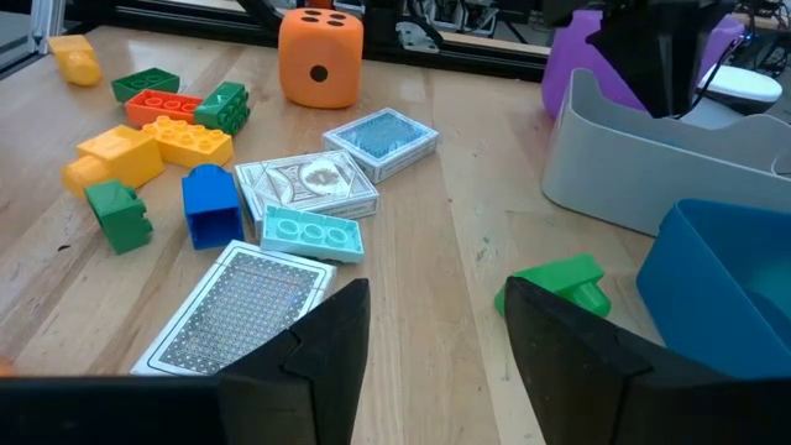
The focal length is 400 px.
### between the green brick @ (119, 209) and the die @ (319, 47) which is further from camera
the die

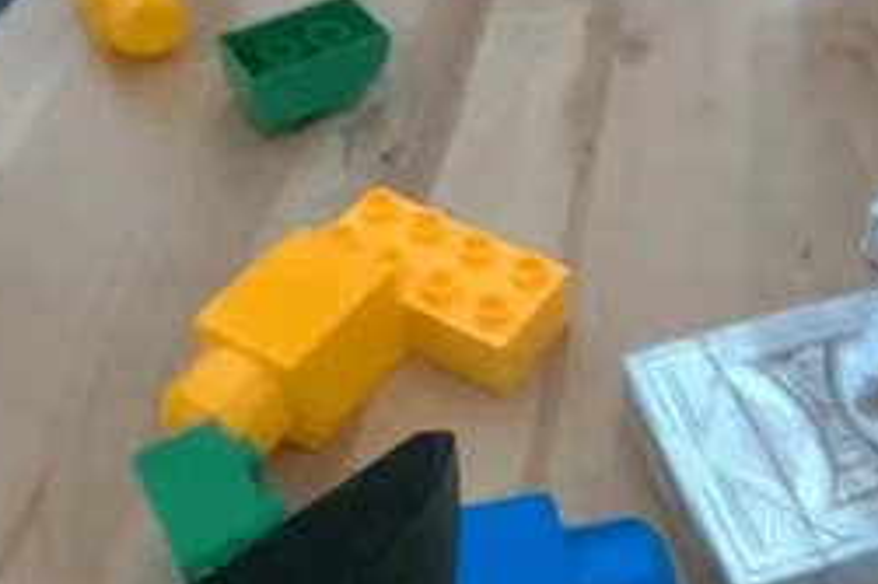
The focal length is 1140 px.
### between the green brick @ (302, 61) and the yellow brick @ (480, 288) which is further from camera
the green brick

